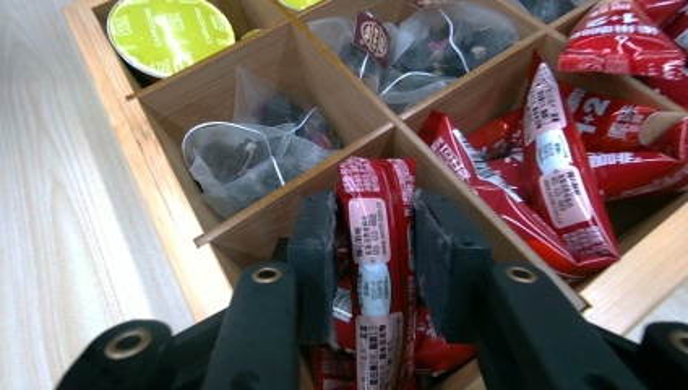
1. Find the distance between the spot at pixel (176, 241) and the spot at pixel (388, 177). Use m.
Around 0.063 metres
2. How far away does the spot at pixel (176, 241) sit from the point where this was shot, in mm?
Around 99 millimetres
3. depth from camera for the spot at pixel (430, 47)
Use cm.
Around 14.4 centimetres
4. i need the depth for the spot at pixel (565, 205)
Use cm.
Around 9.7 centimetres
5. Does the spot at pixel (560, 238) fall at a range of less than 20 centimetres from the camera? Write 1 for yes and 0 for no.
1
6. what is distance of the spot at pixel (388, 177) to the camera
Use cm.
Around 8.4 centimetres
